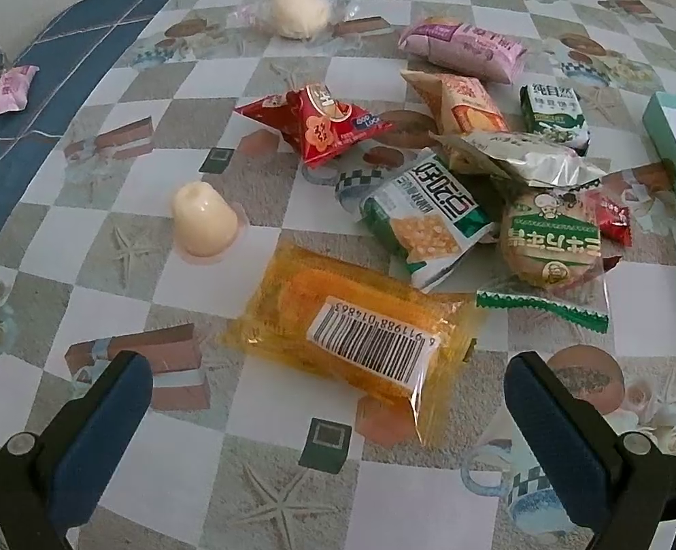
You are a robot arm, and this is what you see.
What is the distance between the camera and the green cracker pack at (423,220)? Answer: 21 centimeters
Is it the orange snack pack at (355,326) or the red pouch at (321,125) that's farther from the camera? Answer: The red pouch
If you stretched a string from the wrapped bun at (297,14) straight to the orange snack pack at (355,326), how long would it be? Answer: 30 centimeters
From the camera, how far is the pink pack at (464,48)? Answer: 28 centimeters
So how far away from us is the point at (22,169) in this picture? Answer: 31 centimeters
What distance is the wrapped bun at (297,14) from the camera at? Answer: 32 centimeters
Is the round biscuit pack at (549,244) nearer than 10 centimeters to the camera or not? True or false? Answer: False
